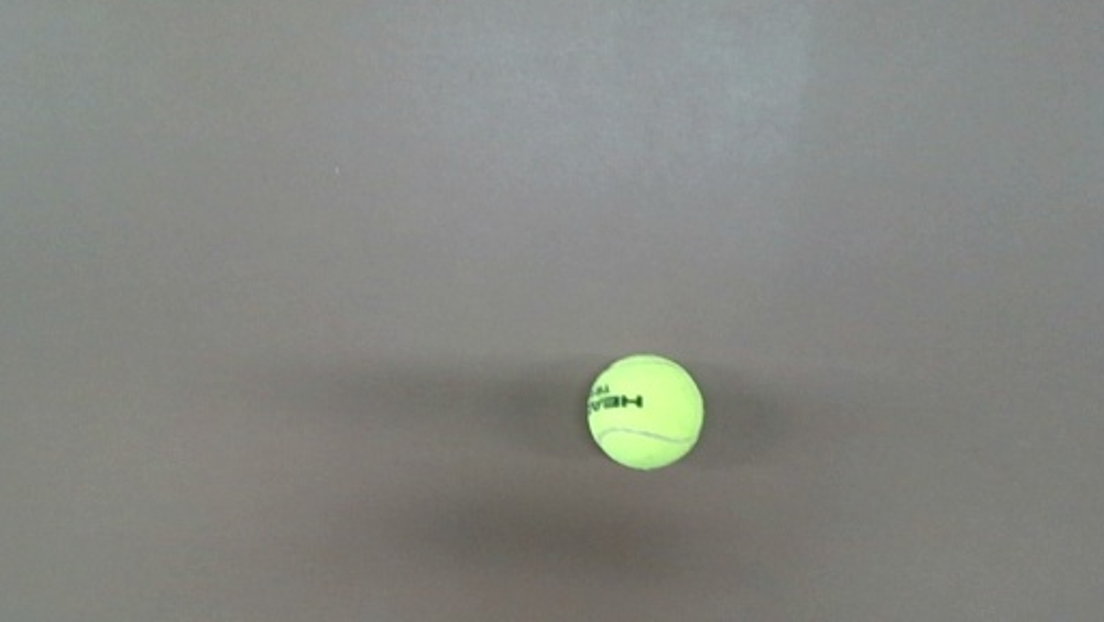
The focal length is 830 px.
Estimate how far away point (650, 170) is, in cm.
47.9
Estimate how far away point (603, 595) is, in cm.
53.7
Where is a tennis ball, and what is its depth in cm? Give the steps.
Pixel: (644, 412)
Edge pixels: (588, 411), (702, 411)
Span in pixels = 702 - 588 = 114 px
Physical span: about 6.3 cm
Depth = focal length * physical span / span in pixels = 830 * 6.3 / 114 = 45.9 cm
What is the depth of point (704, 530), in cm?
52.2
